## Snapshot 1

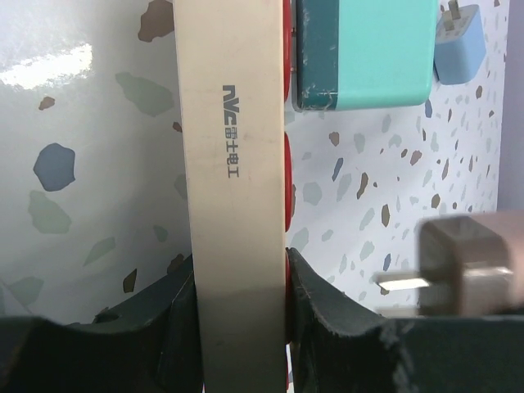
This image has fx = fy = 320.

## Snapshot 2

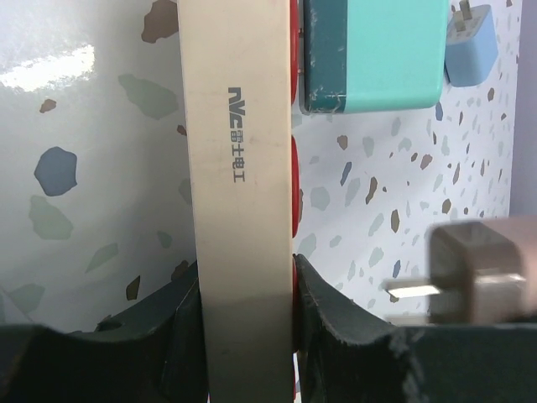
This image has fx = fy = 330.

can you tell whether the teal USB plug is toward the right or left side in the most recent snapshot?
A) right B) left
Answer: A
